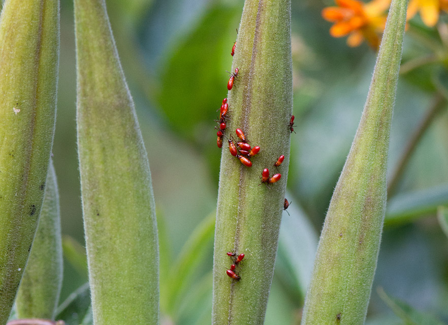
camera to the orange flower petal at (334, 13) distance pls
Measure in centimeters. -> Depth: 21.4 centimeters.
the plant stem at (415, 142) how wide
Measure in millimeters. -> 3 millimeters wide.
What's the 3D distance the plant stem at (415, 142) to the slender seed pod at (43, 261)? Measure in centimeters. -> Approximately 13.7 centimeters.
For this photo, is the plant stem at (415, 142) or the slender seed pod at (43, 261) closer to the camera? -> The slender seed pod is nearer the lens.
